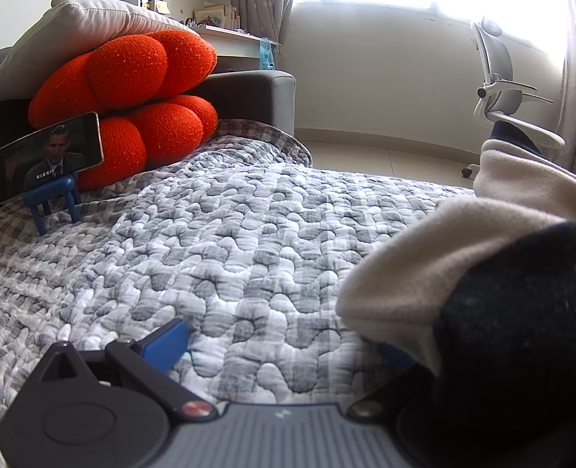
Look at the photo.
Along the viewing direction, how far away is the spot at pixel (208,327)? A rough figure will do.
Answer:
14 centimetres
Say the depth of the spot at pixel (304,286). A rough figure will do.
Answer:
17 centimetres
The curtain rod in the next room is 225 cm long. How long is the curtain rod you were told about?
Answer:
225 cm
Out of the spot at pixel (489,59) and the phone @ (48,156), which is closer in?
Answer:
the phone @ (48,156)
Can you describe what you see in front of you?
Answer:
I see a bed or couch covered with a grey quilted cover, with a phone on a small blue stand and a puffy cushion on the left, beige and black fabric on the right, and an office chair in the background.
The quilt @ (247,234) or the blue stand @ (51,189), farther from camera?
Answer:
the blue stand
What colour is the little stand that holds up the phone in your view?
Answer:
The stand is blue.
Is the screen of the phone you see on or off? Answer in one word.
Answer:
On
